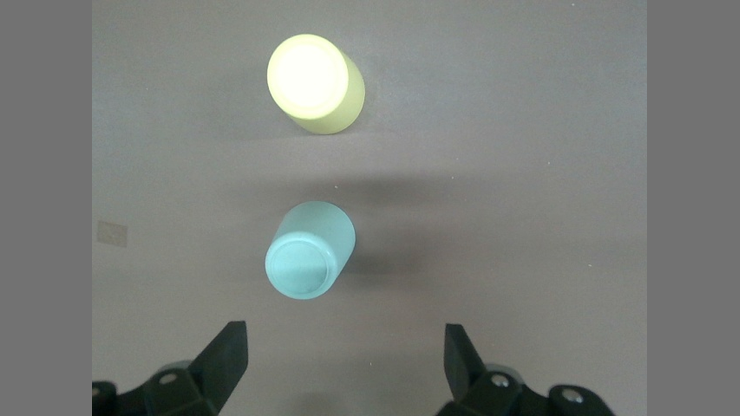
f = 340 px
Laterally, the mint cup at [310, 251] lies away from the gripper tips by 4 centimetres to the left.
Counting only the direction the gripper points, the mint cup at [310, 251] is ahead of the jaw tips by 9 centimetres.
